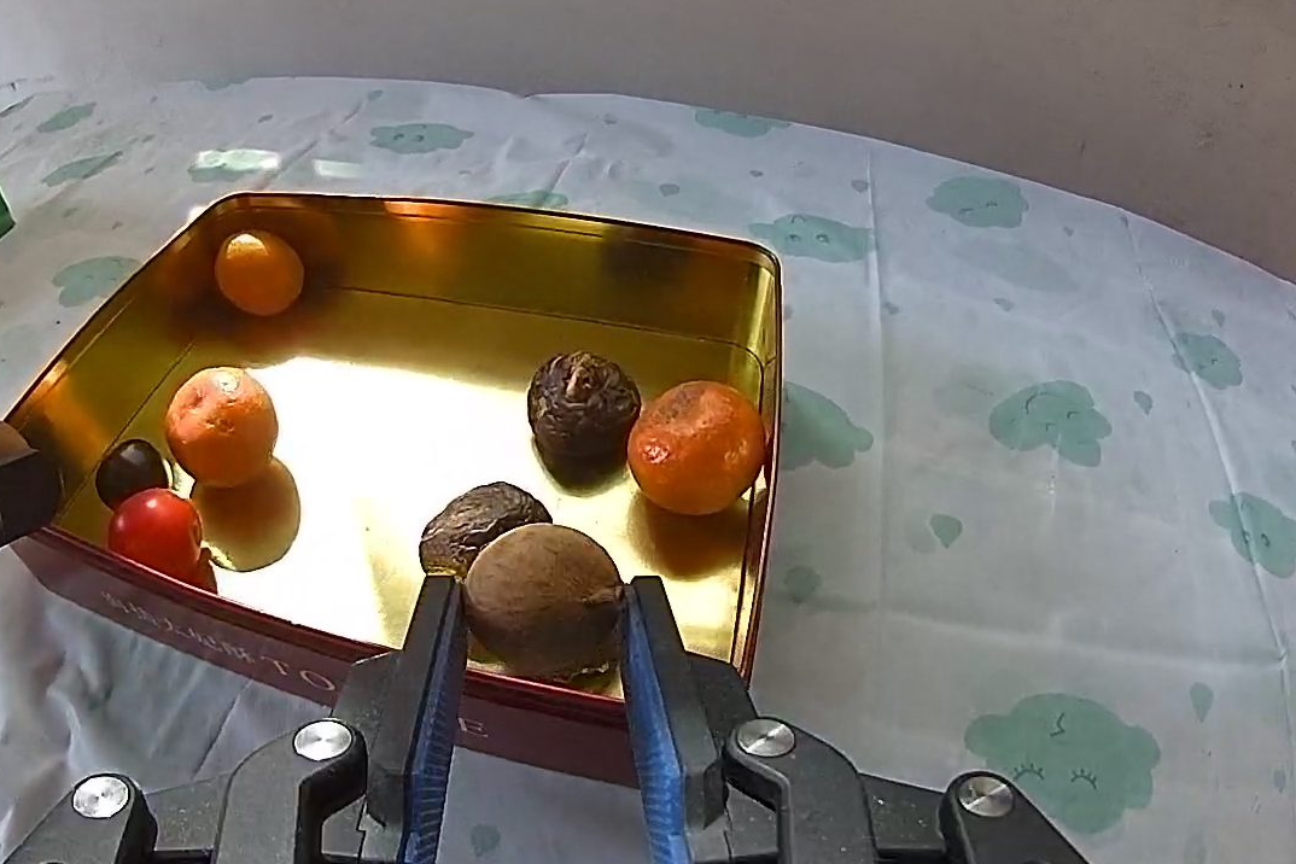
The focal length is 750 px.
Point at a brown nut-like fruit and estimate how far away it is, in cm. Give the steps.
Location: (480, 513)
Edge pixels: (420, 560), (529, 493)
Span in pixels = sqrt((529 - 420)**2 + (560 - 493)**2) = 128 px
Physical span ~ 3.5 cm
Depth = focal length * physical span / span in pixels = 750 * 3.5 / 128 = 20.5 cm
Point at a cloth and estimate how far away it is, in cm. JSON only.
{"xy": [1118, 529], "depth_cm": 21.2}
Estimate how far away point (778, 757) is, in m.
0.070
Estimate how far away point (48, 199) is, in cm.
43.0
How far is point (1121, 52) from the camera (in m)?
0.387
